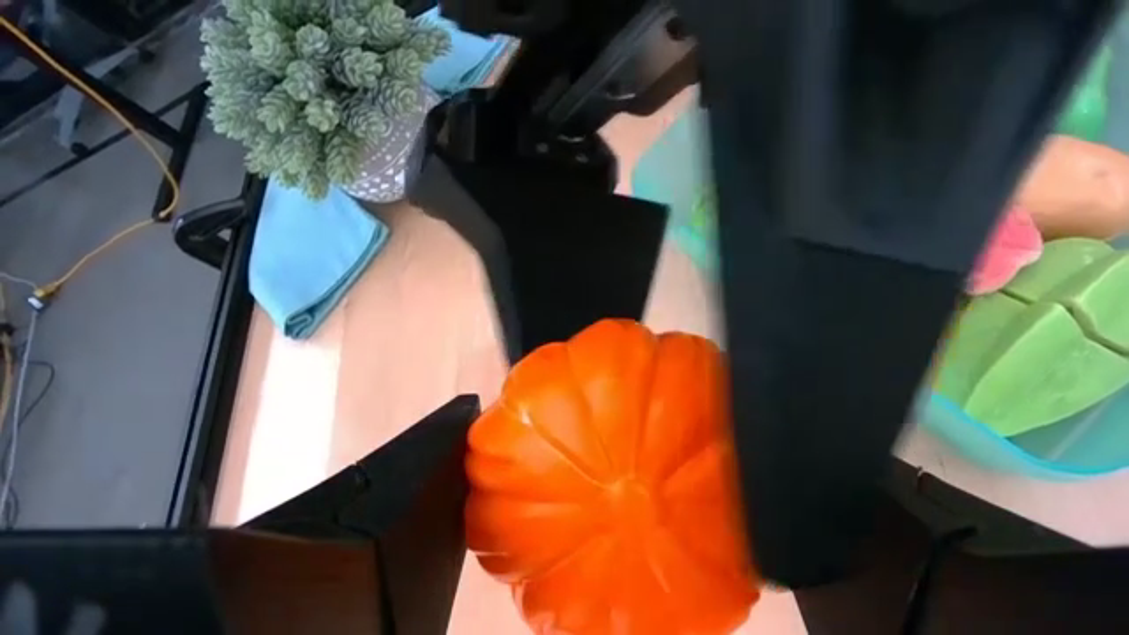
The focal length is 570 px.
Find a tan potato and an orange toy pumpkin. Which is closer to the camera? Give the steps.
Tan potato: at (1071, 193), depth ≈ 19.3 cm
Orange toy pumpkin: at (605, 531), depth ≈ 7.0 cm
Depths: 7.0 < 19.3
Answer: orange toy pumpkin
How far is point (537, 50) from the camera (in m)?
0.12
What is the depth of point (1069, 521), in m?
0.19
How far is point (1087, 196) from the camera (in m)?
0.19
